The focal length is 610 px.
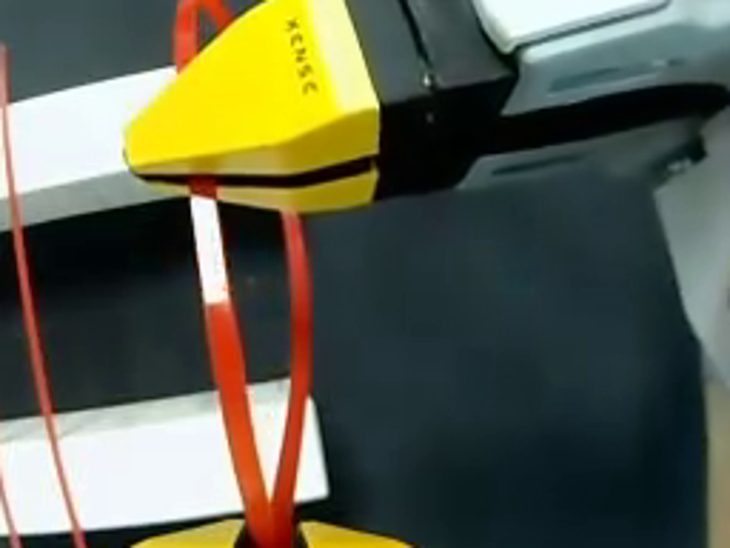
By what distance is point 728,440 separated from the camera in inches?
56.46

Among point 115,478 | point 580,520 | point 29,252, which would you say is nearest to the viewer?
point 115,478

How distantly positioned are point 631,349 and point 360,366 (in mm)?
257

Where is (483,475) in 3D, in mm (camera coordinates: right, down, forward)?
(104, 169, 489)

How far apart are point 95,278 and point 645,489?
0.53m

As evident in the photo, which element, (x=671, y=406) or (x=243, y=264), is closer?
(x=243, y=264)

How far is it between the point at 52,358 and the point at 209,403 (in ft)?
0.47

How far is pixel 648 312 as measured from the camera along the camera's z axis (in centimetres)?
52.8

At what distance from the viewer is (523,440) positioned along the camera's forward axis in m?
0.50

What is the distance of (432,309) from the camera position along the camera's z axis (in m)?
0.49

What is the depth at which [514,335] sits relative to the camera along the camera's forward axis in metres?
0.50

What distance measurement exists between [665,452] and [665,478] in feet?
0.09

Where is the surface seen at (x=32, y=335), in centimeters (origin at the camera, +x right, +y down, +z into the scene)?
(-19.8, 3.8, 32.3)

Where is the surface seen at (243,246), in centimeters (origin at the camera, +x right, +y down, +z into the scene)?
(-9.3, -2.1, 46.0)

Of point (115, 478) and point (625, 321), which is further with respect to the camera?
point (625, 321)

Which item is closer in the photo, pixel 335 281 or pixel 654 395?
pixel 335 281

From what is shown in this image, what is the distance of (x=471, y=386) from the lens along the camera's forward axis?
49.0 cm

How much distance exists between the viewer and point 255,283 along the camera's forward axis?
0.46 meters

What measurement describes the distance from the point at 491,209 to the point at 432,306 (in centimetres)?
9.7

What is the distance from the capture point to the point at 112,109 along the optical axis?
1.114 ft

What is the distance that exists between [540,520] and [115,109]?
0.48m

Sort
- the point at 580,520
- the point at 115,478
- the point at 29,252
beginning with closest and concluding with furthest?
1. the point at 115,478
2. the point at 29,252
3. the point at 580,520

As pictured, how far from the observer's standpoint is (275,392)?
407mm
